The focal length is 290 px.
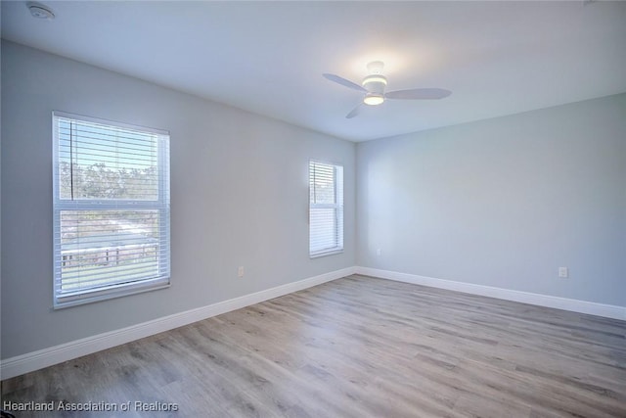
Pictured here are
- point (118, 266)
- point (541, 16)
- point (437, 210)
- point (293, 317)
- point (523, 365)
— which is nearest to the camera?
point (541, 16)

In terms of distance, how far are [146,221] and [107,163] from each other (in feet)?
2.06

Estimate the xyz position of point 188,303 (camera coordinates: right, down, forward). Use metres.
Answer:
(-1.36, 1.03, 3.18)

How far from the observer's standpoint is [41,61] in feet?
7.55

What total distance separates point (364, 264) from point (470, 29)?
13.6ft

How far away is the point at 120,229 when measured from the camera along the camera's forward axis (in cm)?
274

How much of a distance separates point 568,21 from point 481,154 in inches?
92.7

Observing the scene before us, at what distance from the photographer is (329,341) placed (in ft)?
9.04

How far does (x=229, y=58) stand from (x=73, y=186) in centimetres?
169

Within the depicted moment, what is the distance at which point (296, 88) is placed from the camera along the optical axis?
3.02 m

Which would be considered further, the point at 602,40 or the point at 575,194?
the point at 575,194

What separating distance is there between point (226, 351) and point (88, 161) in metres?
2.05

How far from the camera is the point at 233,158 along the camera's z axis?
11.7 feet

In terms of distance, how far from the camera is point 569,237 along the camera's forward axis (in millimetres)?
3553

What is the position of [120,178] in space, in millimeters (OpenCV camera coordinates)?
(-1787, -282, 2717)

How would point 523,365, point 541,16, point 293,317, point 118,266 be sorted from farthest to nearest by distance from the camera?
point 293,317 → point 118,266 → point 523,365 → point 541,16

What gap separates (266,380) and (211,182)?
2.15 meters

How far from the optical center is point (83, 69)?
2.50 meters

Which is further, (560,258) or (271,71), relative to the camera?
(560,258)

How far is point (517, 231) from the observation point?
3.89 metres

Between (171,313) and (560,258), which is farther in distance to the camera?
(560,258)

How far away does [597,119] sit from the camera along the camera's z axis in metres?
3.38

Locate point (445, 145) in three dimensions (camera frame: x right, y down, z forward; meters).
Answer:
(2.03, -0.98, 4.48)
